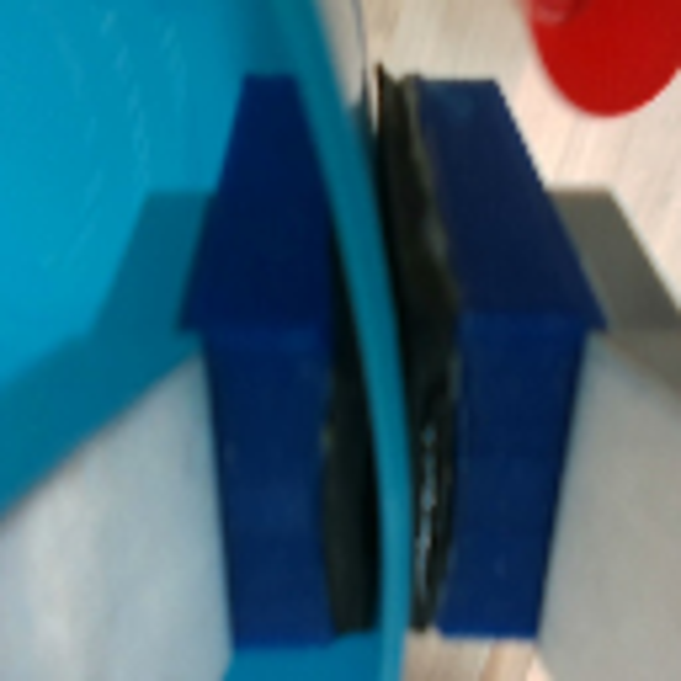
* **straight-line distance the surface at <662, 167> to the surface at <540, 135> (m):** 0.068
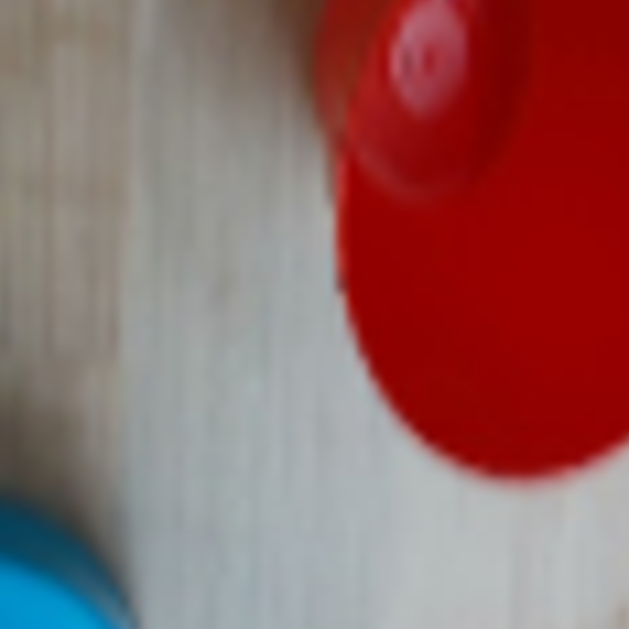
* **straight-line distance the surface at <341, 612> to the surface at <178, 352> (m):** 0.068
